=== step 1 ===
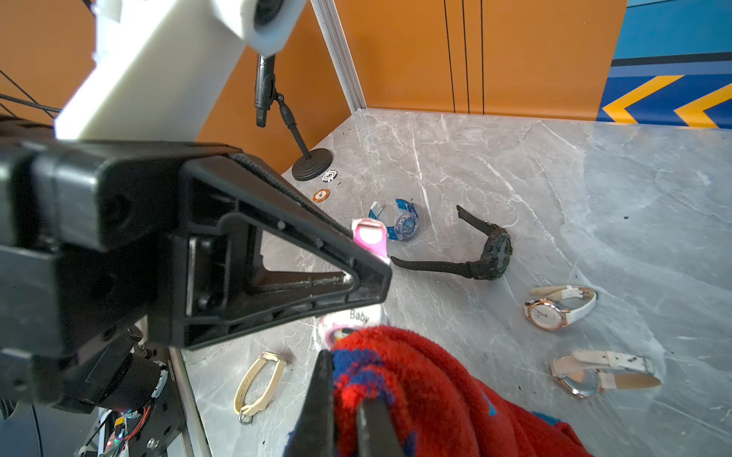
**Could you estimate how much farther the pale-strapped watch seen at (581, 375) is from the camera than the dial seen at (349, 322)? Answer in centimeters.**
11.7 cm.

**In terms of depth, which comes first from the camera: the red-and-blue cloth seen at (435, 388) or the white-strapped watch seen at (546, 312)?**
The red-and-blue cloth.

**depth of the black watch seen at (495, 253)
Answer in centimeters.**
29.0 cm.

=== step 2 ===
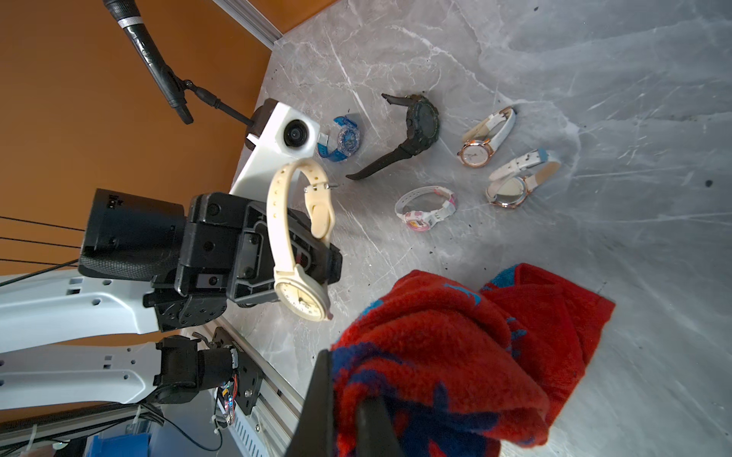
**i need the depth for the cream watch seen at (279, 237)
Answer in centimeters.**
12.6 cm.

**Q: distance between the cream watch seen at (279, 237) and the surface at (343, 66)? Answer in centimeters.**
47.7 cm.

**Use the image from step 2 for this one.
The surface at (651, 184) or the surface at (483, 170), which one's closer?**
The surface at (651, 184).

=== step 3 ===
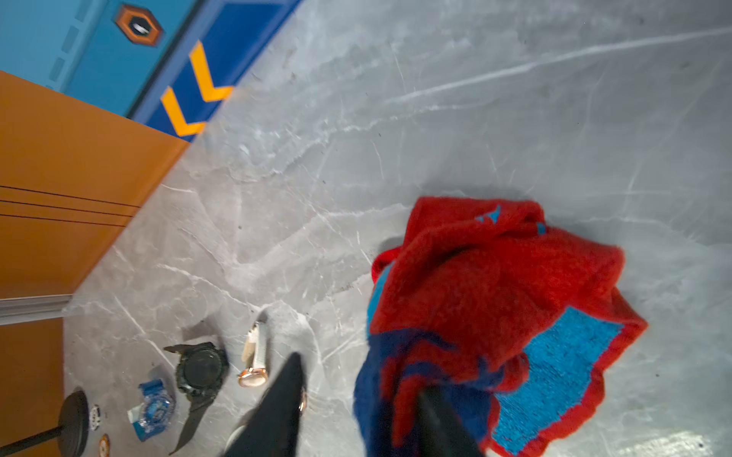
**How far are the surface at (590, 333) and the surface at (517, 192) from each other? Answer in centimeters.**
9.4 cm.

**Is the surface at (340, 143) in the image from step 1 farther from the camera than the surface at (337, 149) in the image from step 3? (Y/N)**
Y.

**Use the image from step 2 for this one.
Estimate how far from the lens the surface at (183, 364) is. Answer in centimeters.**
41.7 cm.

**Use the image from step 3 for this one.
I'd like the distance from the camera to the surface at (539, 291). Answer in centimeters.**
14.1 cm.

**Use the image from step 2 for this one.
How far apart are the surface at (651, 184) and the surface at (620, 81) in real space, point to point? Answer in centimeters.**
9.2 cm.

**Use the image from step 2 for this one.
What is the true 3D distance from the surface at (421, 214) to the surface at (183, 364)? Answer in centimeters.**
43.9 cm.

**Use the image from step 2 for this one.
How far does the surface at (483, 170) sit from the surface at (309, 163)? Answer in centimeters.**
21.9 cm.

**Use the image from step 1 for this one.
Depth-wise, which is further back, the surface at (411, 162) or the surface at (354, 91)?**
The surface at (354, 91).

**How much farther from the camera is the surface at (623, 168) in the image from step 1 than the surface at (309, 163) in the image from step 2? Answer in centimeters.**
21.5 cm.

